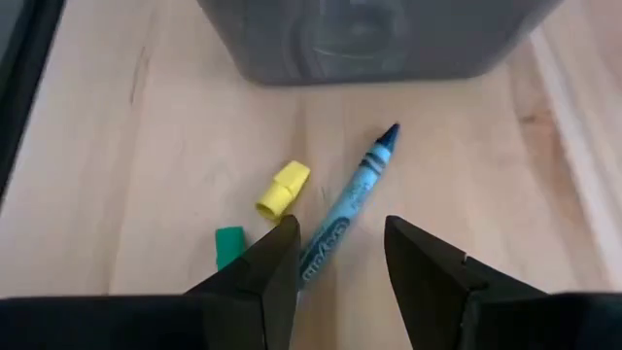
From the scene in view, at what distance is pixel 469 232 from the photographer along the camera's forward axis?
4.53 inches

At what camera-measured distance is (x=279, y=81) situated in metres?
0.135

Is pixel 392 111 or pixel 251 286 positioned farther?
pixel 392 111

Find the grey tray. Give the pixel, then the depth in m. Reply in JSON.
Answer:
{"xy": [378, 39], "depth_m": 0.111}

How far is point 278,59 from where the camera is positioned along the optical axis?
0.397 ft

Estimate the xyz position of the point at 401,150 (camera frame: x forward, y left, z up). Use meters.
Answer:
(0.127, -0.034, 0.010)

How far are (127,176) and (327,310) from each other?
95mm

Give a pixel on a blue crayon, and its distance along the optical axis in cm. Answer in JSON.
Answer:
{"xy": [351, 203], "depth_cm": 11.4}

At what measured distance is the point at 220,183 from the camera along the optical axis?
125 millimetres

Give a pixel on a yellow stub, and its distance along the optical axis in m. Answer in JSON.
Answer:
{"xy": [283, 188], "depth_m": 0.114}

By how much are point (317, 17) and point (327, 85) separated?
39 millimetres

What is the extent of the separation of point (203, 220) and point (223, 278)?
0.207 feet

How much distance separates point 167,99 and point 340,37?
0.082 metres

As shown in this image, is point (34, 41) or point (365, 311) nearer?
point (365, 311)

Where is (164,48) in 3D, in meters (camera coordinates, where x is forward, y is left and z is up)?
(0.149, 0.073, 0.060)

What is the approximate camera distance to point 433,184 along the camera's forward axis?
122mm

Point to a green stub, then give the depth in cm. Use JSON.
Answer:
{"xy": [230, 246], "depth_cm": 10.9}

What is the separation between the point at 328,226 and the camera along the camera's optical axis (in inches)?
4.42

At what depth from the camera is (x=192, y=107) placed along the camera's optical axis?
13.7cm

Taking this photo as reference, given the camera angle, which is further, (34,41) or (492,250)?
(34,41)

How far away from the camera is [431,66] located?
0.418 ft
